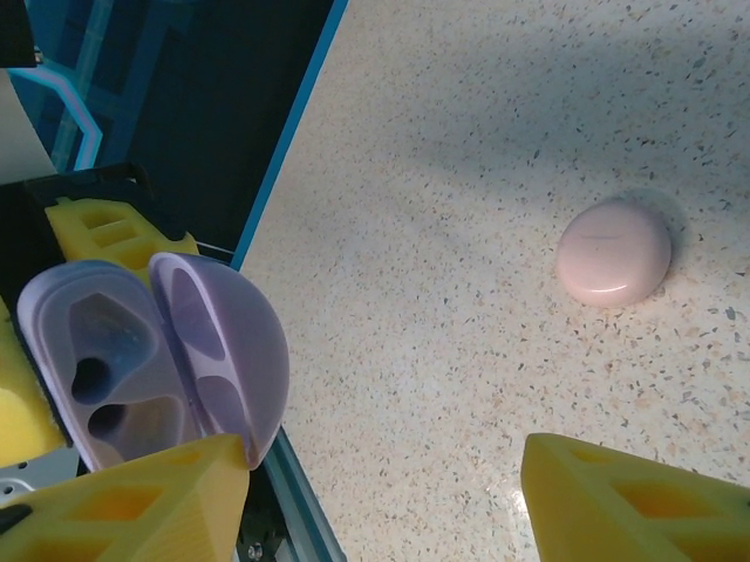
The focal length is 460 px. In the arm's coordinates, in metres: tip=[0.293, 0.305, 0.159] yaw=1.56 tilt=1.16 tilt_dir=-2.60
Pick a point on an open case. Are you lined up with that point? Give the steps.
Open case: at (117, 363)
Going straight down, the gripper lands at: (675, 473)
Error right in the picture ~ -0.020 m
Error up in the picture ~ 0.015 m
Picture right, in the arm's axes = (cos(yaw), sin(yaw)) = (cos(1.56), sin(1.56)) = (0.011, 1.000)
Picture up, in the arm's axes = (-sin(yaw), cos(yaw)) = (-1.000, 0.011)
Move = error right * picture right + error up * picture up = -0.020 * (0.011, 1.000) + 0.015 * (-1.000, 0.011) = (-0.015, -0.020) m
New position = tip + move = (0.293, 0.305) + (-0.015, -0.020) = (0.278, 0.285) m
Length of the move = sqrt((-0.015)**2 + (-0.020)**2) = 0.025 m
Lined up (within 0.02 m)? 0.025 >= 0.02, so no
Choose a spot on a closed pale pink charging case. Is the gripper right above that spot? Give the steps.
Closed pale pink charging case: at (613, 252)
Going straight down, the gripper lands at: (675, 473)
Error right in the picture ~ 0.005 m (as if seen from straight overhead; perspective puts the point's pixel left of the landing spot)
Error up in the picture ~ 0.089 m
Picture right, in the arm's axes = (cos(yaw), sin(yaw)) = (cos(1.56), sin(1.56)) = (0.011, 1.000)
Picture up, in the arm's axes = (-sin(yaw), cos(yaw)) = (-1.000, 0.011)
Move = error right * picture right + error up * picture up = 0.005 * (0.011, 1.000) + 0.089 * (-1.000, 0.011) = (-0.089, 0.006) m
New position = tip + move = (0.293, 0.305) + (-0.089, 0.006) = (0.204, 0.311) m
Length of the move = sqrt((-0.089)**2 + 0.006**2) = 0.089 m
Lined up (within 0.02 m)? 0.089 >= 0.02, so no
